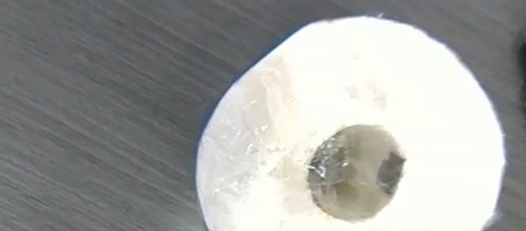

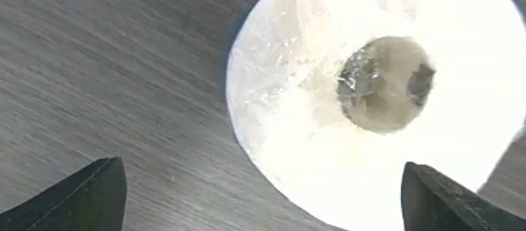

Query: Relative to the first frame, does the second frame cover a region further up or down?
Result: down
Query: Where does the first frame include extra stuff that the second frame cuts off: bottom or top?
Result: top
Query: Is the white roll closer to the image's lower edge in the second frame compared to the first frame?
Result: no
